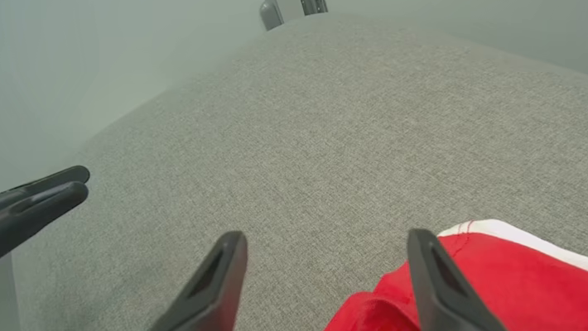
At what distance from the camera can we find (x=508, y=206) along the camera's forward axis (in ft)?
0.686

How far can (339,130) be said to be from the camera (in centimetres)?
30.6

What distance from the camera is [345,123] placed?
12.18 inches

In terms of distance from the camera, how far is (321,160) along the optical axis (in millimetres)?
289

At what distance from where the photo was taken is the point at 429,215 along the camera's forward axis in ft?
0.739

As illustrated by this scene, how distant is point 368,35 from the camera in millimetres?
390

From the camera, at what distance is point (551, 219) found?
19.2cm

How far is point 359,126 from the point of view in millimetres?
301
